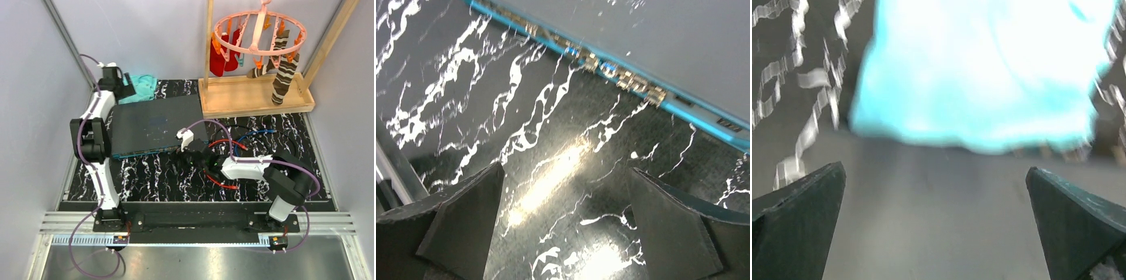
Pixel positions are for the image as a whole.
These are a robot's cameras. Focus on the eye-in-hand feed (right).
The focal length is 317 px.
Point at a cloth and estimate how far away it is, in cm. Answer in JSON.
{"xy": [989, 41], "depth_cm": 25.0}
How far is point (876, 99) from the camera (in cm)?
23.3
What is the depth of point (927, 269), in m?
0.22
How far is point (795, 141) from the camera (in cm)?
24.9
